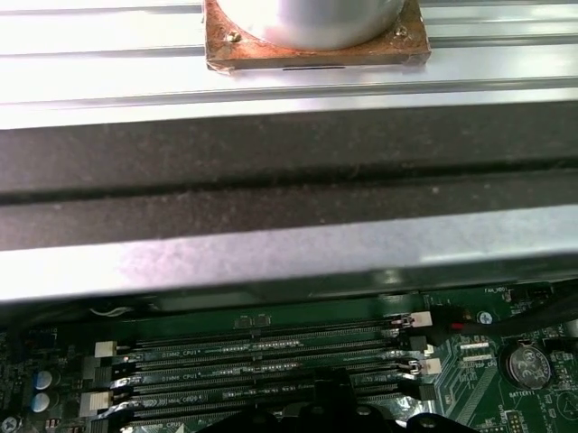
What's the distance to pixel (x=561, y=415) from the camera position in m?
0.171

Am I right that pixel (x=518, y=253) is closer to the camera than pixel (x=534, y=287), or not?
yes

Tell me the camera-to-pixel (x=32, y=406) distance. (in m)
0.153

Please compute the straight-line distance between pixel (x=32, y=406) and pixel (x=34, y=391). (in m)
0.007

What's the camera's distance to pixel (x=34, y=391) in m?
0.158

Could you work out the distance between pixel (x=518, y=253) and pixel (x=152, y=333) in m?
0.170

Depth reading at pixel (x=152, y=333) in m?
0.172

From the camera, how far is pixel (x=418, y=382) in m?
0.167

